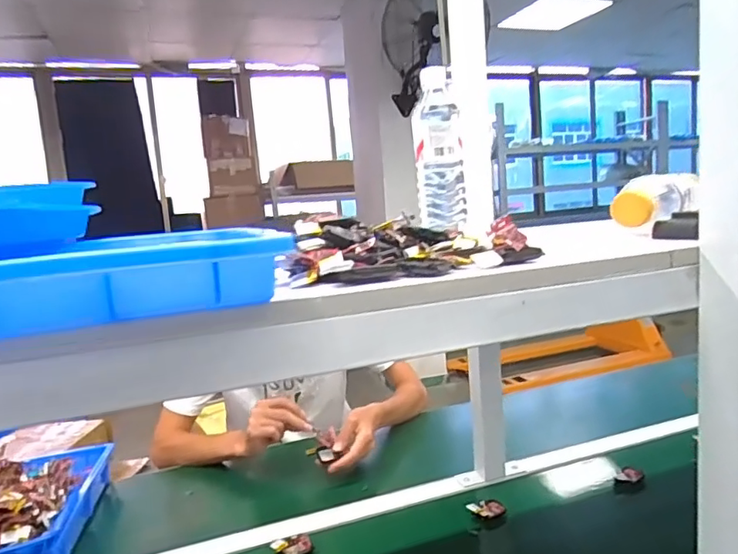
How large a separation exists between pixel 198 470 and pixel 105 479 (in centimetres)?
16.0

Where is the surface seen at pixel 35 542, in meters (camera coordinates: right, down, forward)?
(-0.409, 0.327, 0.681)

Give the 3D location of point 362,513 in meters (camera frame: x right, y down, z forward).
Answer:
(-0.009, 0.359, 0.832)

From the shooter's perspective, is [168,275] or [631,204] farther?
[631,204]

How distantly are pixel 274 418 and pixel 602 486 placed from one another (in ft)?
1.795

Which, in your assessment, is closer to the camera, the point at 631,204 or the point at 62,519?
the point at 631,204

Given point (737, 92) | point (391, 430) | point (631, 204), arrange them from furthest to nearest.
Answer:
point (391, 430), point (631, 204), point (737, 92)

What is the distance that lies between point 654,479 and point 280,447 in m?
0.726

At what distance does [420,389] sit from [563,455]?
380 mm

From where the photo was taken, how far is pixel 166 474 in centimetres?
103.2

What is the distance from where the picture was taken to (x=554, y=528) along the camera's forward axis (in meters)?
0.887

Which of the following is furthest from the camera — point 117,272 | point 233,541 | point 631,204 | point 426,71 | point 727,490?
point 233,541

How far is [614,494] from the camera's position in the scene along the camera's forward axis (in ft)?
2.809

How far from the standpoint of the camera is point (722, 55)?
0.435 metres

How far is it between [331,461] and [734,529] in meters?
0.593

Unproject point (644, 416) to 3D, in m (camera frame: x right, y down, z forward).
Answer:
(0.559, 0.283, 1.103)

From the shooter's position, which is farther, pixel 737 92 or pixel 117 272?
pixel 737 92

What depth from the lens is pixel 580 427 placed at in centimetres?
130.3

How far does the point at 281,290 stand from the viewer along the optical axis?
40.4cm

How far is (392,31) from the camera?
7.640 feet

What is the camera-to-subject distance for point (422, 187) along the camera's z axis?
69.5cm

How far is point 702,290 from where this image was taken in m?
0.479

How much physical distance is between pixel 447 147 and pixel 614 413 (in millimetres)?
790
